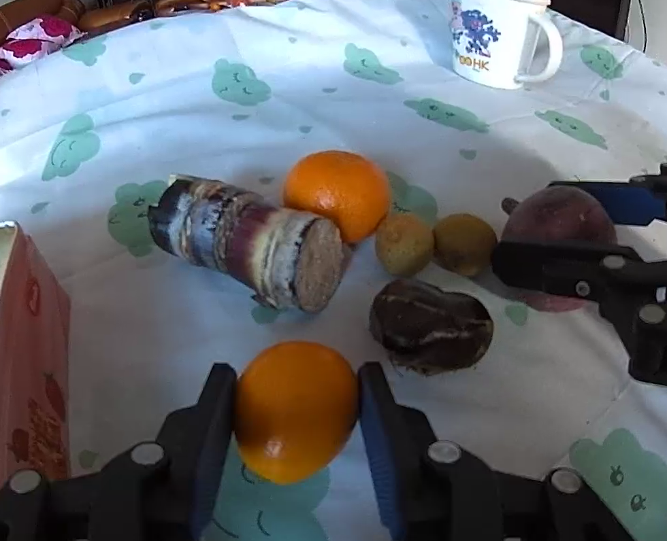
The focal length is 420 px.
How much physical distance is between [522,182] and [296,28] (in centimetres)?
24.9

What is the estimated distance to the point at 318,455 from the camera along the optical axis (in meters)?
0.098

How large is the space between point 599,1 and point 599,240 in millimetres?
1565

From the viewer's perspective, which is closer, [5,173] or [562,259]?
[562,259]

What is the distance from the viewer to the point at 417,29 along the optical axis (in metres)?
0.374

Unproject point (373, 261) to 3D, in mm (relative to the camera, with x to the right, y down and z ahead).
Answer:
(18, -4, 181)

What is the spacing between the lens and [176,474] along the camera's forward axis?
0.230 feet

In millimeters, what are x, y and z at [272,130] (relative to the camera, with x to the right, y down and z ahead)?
(-39, -91, 260)

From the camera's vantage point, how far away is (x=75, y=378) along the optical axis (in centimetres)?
13.7

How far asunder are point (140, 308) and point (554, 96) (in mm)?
389

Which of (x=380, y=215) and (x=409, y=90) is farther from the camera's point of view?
(x=409, y=90)

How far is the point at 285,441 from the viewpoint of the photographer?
9.6 centimetres

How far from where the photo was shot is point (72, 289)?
169 millimetres

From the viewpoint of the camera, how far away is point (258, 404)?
3.92 inches

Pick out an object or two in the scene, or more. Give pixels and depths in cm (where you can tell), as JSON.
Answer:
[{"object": "white mug", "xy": [495, 32], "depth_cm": 29.7}, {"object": "open pink tin", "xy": [33, 321], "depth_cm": 12.1}, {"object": "dark water chestnut", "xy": [431, 325]}]

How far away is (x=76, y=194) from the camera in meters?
0.221

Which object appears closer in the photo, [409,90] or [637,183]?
[637,183]
